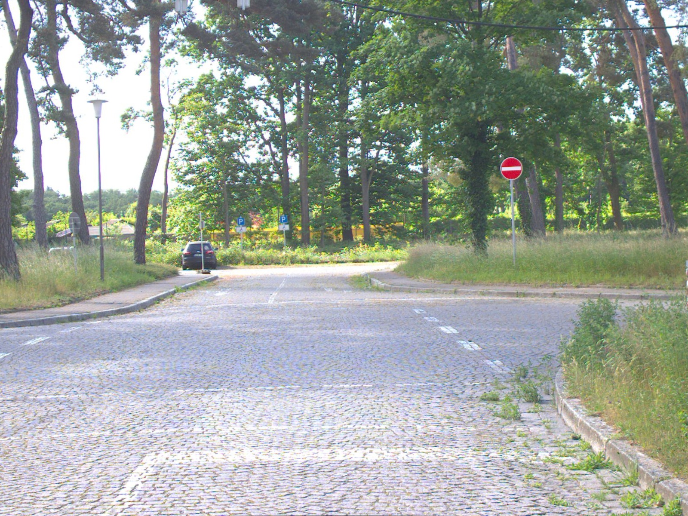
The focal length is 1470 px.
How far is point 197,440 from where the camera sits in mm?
10910

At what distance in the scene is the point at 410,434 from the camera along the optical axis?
11202 millimetres

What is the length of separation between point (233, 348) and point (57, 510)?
11.3 meters

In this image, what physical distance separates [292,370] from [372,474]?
677 centimetres

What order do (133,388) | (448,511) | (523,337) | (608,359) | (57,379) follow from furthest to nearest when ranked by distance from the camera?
(523,337) → (57,379) → (133,388) → (608,359) → (448,511)

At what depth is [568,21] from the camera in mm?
40627

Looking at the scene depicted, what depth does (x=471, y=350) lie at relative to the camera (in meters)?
18.4

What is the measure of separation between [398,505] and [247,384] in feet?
21.6

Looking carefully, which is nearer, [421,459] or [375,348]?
[421,459]

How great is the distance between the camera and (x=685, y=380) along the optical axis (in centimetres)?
1035

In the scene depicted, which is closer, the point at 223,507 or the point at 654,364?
the point at 223,507

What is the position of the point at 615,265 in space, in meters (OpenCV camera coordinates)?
(6.60, 0.18, 35.87)

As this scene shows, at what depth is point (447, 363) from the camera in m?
16.8

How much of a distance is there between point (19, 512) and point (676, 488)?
3.71m

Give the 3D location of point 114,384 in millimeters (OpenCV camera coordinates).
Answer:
(-2397, 1311, 15340)

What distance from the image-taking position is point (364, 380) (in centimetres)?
1491

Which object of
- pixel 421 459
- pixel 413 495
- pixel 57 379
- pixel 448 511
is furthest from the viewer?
pixel 57 379

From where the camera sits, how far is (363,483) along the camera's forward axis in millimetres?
8999

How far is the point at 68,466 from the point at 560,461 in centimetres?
332

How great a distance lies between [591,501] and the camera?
8.61 metres

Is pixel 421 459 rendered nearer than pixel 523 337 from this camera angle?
Yes

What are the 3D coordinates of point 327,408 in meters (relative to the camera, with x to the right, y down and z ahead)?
(-0.14, 1.28, 12.65)

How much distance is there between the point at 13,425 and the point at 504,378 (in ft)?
17.0
